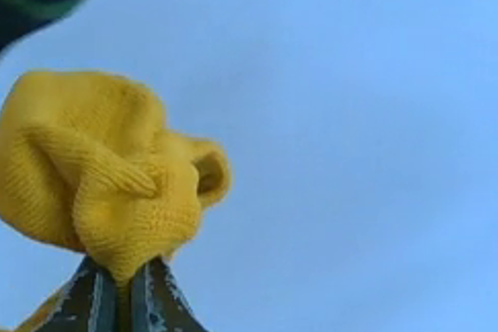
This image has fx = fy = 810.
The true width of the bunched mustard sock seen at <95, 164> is 4 centimeters.
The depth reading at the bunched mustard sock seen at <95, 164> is 13 centimeters.
